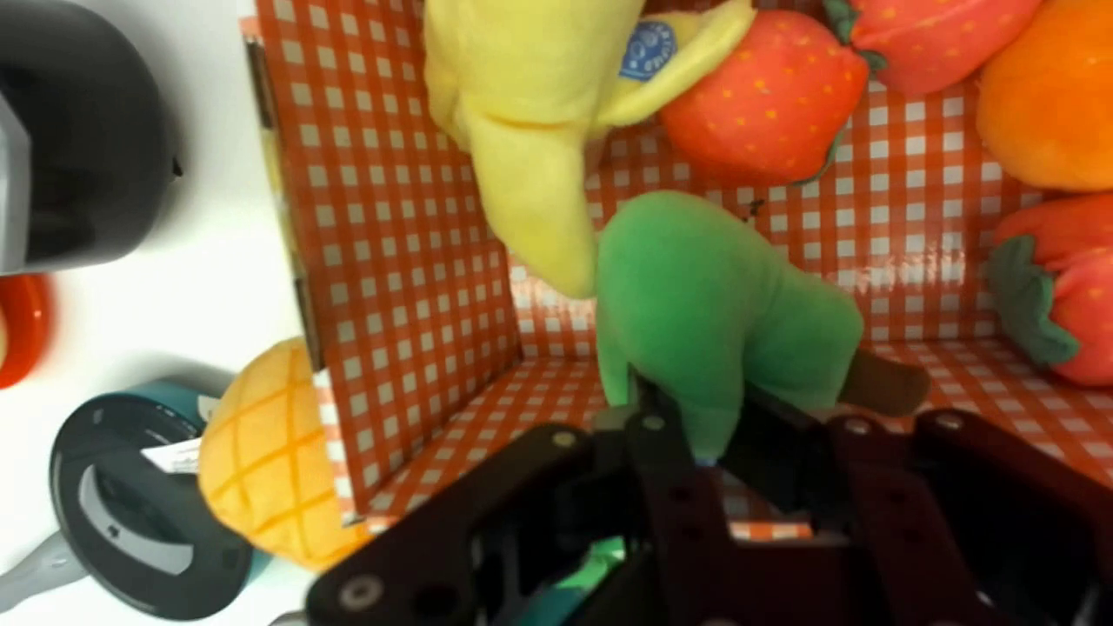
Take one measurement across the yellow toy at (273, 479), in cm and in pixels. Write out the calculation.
Physical size ≈ 6.7 cm
Opposite edges: (238, 376), (303, 566)
Size in pixels = √((303 - 238)² + (566 - 376)²) = 201 px
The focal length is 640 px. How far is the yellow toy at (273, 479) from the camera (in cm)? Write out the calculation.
Distance from the camera = focal length × physical size / size in pixels = 640 × 6.7 / 201 = 21.3 cm
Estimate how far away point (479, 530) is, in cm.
9.7
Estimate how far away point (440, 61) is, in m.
0.176
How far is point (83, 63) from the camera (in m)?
0.235
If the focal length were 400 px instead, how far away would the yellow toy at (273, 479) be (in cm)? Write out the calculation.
Distance from the camera = focal length × physical size / size in pixels = 400 × 6.7 / 201 = 13.3 cm
